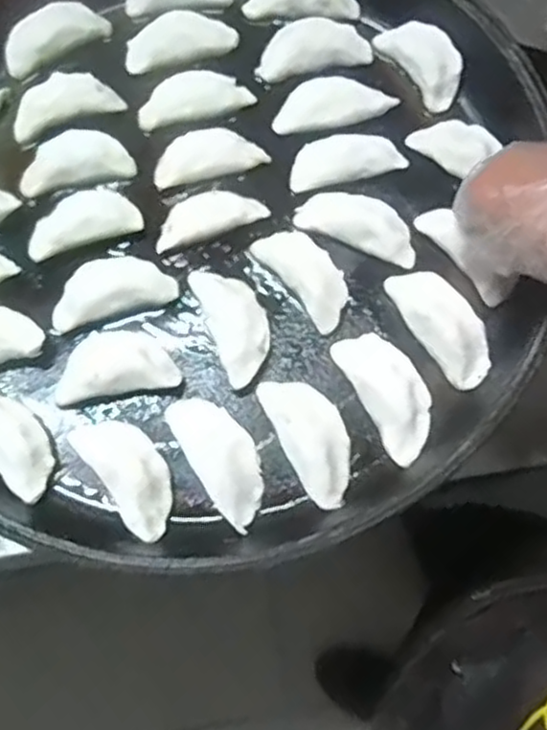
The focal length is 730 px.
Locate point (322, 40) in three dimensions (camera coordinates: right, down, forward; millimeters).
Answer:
(42, -280, 602)

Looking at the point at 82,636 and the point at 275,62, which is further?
the point at 82,636

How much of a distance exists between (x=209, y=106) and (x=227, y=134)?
3.2 cm

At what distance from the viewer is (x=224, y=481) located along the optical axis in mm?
506

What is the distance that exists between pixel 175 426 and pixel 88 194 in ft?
0.680

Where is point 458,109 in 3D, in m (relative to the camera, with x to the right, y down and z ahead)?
(0.154, -0.213, 0.592)

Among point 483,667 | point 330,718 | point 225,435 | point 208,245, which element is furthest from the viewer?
point 330,718

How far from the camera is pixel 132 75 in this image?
24.32 inches

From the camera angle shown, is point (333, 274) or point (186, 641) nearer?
point (333, 274)

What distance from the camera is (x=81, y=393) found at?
1.732 feet

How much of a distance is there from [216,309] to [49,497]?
0.180 meters

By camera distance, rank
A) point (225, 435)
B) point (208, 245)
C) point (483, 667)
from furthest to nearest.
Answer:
1. point (208, 245)
2. point (225, 435)
3. point (483, 667)

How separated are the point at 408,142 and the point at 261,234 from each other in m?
0.145

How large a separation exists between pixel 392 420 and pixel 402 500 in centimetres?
6.8

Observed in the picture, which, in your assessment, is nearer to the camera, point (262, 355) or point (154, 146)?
point (262, 355)

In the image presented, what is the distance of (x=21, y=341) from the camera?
0.533m

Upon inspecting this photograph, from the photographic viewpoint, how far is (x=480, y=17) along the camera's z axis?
56.1cm

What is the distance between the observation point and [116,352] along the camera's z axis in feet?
1.741

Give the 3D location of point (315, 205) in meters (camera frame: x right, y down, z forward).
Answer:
(0.034, -0.129, 0.576)

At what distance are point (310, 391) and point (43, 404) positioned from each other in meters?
0.198

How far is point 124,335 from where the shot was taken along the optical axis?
537 millimetres

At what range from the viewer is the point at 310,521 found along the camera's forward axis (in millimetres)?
499

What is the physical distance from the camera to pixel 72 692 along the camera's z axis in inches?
51.88
